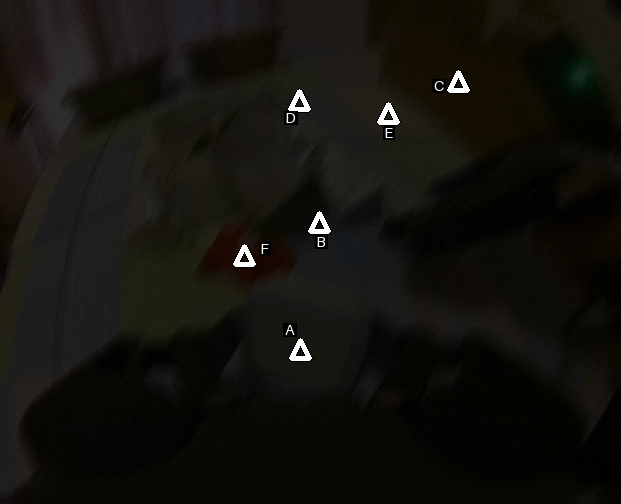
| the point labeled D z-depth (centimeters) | 40.4 |
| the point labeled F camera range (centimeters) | 20.4 |
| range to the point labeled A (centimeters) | 13.0 |
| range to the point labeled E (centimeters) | 38.2 |
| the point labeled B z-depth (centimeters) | 24.9 |
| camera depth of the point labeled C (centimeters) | 29.1 |
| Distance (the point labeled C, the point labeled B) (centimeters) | 27.2 |
